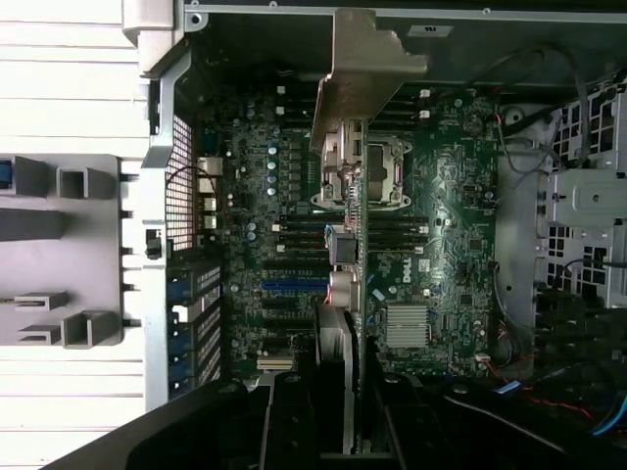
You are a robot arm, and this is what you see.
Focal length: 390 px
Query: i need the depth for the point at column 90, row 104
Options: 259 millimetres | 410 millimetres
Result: 410 millimetres
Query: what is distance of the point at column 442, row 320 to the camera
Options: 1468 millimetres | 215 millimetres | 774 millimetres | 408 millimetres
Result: 408 millimetres
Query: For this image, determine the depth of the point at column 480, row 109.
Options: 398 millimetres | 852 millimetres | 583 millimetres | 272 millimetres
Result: 398 millimetres
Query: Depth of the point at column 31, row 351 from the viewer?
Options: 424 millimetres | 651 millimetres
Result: 424 millimetres
